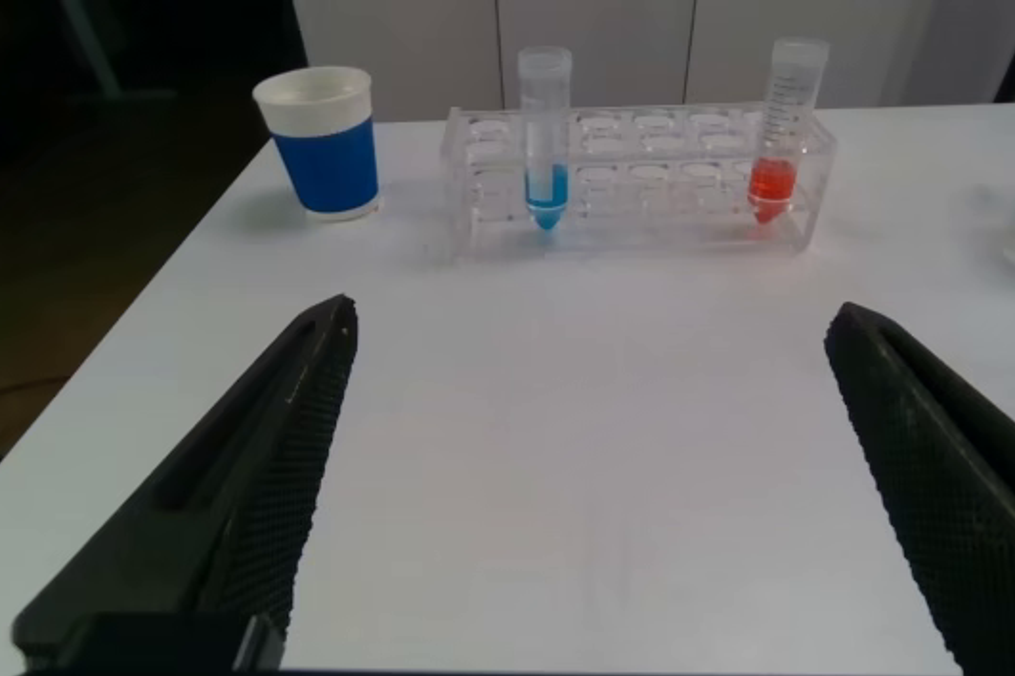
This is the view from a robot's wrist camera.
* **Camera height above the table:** 0.229 metres
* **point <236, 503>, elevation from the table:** 0.168 metres
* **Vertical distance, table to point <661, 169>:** 0.050 metres
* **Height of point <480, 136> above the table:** 0.065 metres
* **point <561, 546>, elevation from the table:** 0.000 metres
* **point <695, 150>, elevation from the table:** 0.061 metres
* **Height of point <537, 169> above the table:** 0.057 metres
